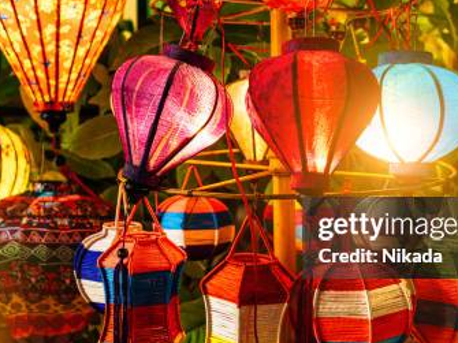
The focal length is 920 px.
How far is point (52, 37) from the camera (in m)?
1.762
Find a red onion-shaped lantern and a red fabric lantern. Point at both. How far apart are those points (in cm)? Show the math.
Red onion-shaped lantern: pixel (37, 268), depth ≈ 164.9 cm
Red fabric lantern: pixel (311, 107), depth ≈ 122.9 cm
Difference in the image plane ≈ 53.0 cm
Depth difference = 164.9 - 122.9 = 42.0 cm
Distance = √(difference in the image plane² + depth difference²) = √(53.0² + 42.0²) = 67.6 cm
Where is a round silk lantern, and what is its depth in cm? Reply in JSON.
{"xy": [51, 6], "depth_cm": 173.0}
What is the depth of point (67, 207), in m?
1.692
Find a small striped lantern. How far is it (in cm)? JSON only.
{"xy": [245, 331], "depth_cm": 128.5}
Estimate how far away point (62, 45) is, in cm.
177.3
